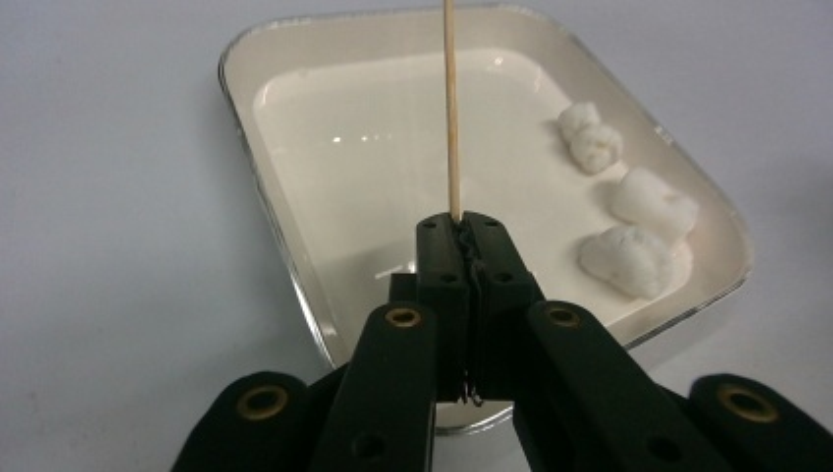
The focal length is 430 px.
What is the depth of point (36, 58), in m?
0.149
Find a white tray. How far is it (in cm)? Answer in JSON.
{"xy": [331, 79], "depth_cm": 17.0}
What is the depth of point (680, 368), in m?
0.134
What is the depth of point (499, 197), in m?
0.155
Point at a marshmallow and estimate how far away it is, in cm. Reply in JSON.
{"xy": [623, 256], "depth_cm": 13.6}
